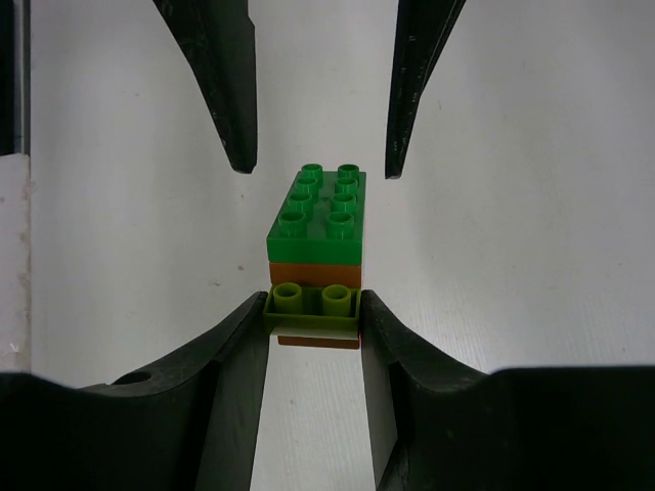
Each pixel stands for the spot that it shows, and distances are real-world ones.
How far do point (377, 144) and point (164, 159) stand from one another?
21.4 centimetres

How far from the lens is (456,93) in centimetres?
40.5

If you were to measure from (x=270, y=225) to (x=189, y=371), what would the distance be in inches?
12.39

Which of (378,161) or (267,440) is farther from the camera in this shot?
(378,161)

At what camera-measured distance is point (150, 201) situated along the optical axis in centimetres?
39.9

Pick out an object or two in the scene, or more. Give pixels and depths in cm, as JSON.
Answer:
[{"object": "lime brick", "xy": [311, 306], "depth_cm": 13.7}]

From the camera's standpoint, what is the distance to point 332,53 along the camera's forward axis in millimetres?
421

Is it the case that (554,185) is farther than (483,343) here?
Yes

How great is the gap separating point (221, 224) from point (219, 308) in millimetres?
80

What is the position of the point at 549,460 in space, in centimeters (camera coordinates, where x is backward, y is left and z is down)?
(-3.0, -1.6, 1.6)

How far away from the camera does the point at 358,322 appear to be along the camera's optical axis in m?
0.13

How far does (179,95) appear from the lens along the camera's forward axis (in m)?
0.42

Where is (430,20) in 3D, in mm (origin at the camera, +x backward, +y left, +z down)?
(-106, -27, -60)

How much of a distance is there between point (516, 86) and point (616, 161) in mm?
120

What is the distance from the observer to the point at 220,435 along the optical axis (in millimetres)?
79

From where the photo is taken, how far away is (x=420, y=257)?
375 millimetres

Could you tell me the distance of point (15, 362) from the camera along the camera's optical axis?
14.68 inches

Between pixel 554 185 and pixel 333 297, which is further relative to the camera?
pixel 554 185
